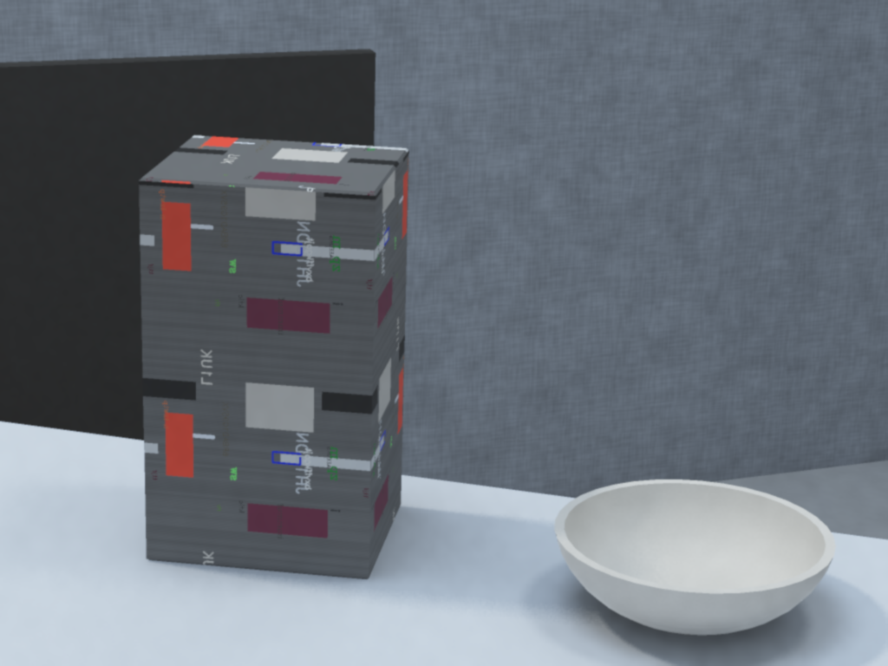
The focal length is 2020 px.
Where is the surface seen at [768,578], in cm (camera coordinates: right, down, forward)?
(10.0, 7.6, 62.2)

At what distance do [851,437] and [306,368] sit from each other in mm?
3208

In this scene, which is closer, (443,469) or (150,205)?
(150,205)

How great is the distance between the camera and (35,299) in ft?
3.288

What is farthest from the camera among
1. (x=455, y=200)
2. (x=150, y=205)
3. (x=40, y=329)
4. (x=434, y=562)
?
(x=455, y=200)

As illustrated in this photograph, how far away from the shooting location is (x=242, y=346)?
609 millimetres

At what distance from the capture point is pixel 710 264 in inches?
137.53

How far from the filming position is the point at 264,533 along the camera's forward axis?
2.057 feet

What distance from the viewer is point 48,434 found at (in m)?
0.738

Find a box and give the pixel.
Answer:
(273, 353)

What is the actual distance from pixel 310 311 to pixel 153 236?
0.052 meters

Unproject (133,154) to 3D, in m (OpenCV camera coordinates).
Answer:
(-0.154, -0.088, 0.997)

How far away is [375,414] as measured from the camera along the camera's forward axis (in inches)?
24.23

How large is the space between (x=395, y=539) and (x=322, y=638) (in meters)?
0.074

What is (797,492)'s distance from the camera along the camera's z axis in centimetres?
359.8

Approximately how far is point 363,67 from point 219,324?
439 mm

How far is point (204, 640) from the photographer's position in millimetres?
585

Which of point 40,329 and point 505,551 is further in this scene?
point 40,329
